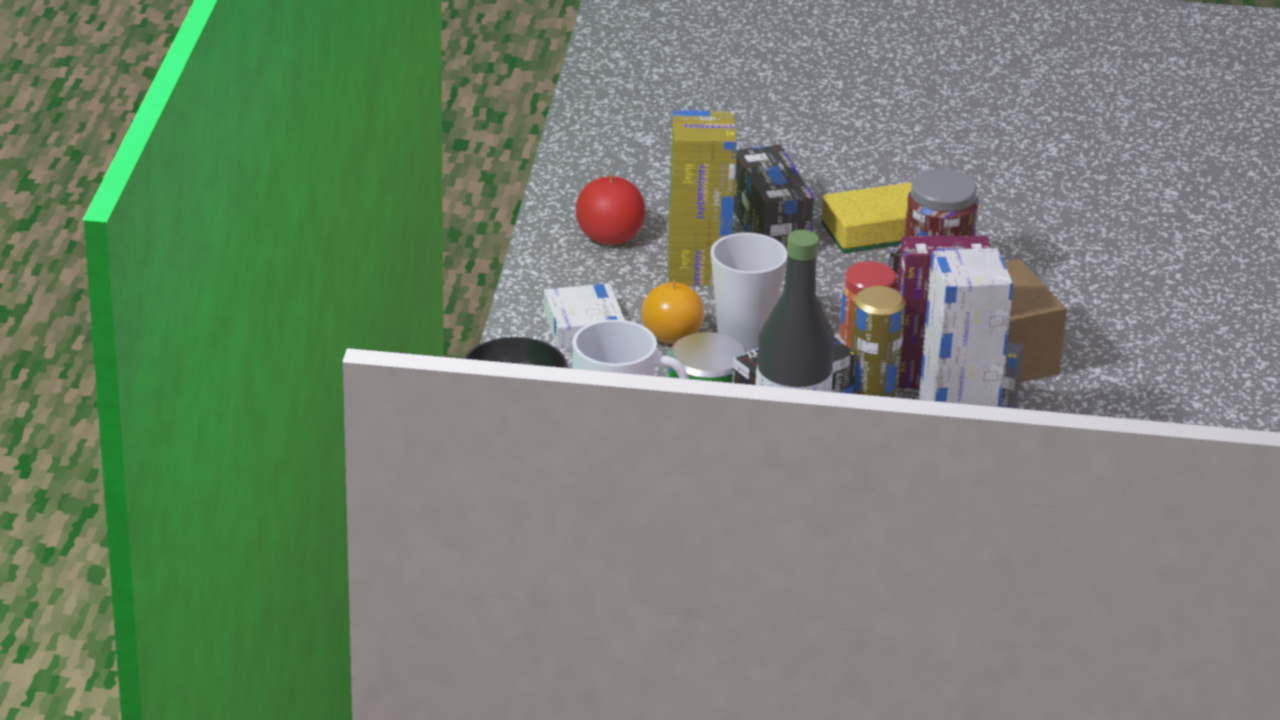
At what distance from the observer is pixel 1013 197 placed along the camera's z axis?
3920mm

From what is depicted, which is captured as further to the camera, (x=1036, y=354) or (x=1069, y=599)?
(x=1036, y=354)

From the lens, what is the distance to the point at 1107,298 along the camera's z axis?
373.8cm

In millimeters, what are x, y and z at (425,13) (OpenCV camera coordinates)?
(-283, -457, 4377)

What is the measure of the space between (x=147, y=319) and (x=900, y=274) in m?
0.91

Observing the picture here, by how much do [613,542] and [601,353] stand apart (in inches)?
24.22

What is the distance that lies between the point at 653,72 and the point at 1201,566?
1.48 metres

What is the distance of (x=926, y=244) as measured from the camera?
349.9cm

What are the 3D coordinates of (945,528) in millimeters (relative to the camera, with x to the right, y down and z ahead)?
(264, 145, 2862)

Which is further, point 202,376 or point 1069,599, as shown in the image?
point 202,376

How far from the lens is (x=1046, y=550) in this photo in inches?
112.65

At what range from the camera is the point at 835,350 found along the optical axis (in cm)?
349.2

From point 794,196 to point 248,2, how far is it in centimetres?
75.9

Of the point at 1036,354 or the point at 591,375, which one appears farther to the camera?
the point at 1036,354

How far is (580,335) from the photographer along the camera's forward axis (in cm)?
346.9

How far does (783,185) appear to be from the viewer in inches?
148.72

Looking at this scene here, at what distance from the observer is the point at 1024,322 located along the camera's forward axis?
11.632 ft
